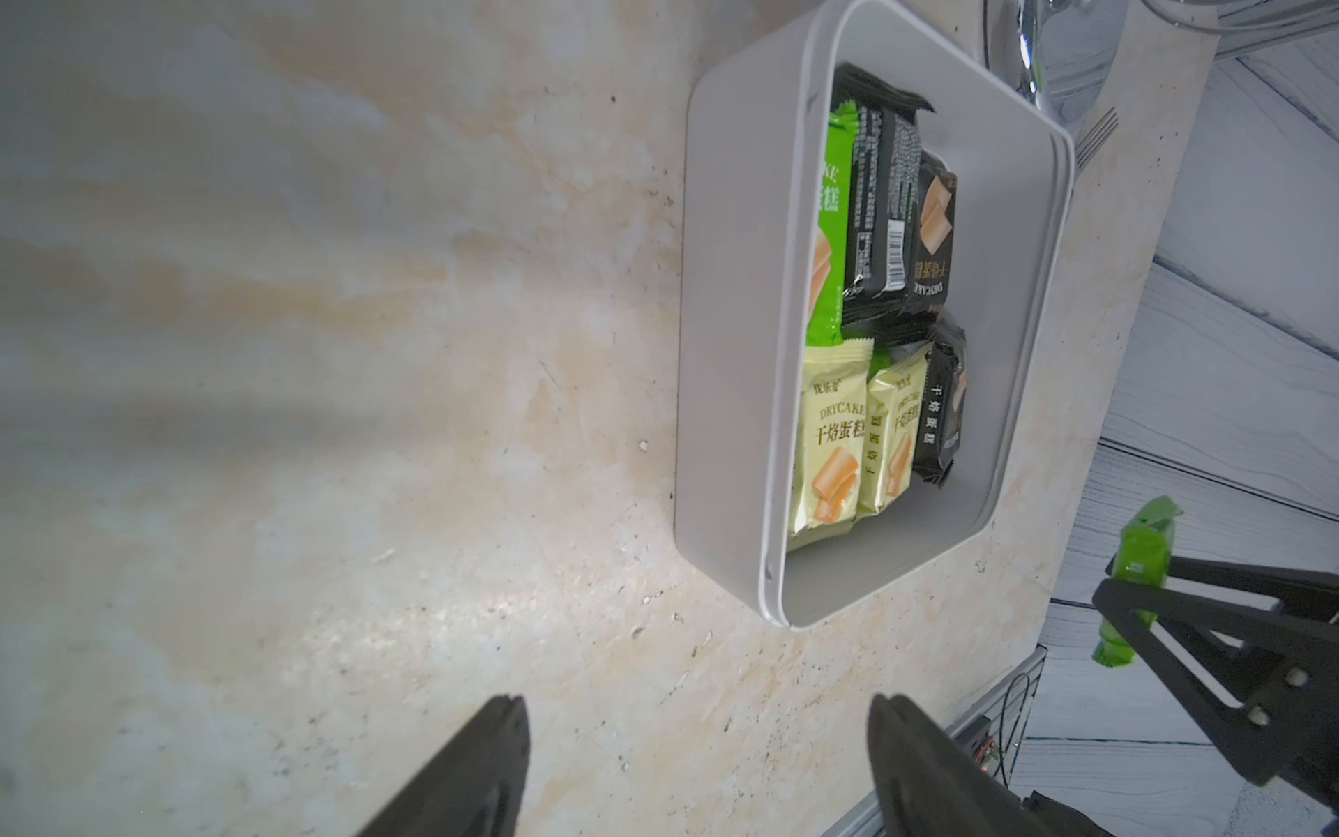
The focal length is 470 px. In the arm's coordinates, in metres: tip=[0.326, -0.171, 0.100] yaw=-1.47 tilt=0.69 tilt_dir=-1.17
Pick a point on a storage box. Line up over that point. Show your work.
Storage box: pixel (731, 326)
Spot straight below the gripper: (526, 535)
Error right in the picture ≈ 0.063 m
Error up in the picture ≈ 0.065 m
Picture right, in the arm's axes = (cos(yaw), sin(yaw)) = (cos(-1.47), sin(-1.47)) = (0.101, -0.995)
Picture up, in the arm's axes = (-sin(yaw), cos(yaw)) = (0.995, 0.101)
Move = error right * picture right + error up * picture up = 0.063 * (0.101, -0.995) + 0.065 * (0.995, 0.101) = (0.071, -0.056) m
Goal = tip + move = (0.326, -0.171) + (0.071, -0.056) = (0.397, -0.227) m
Distance to move = sqrt(0.071^2 + (-0.056)^2) = 0.090 m
Already lined up (within 0.02 m)? 0.090 >= 0.02, so no
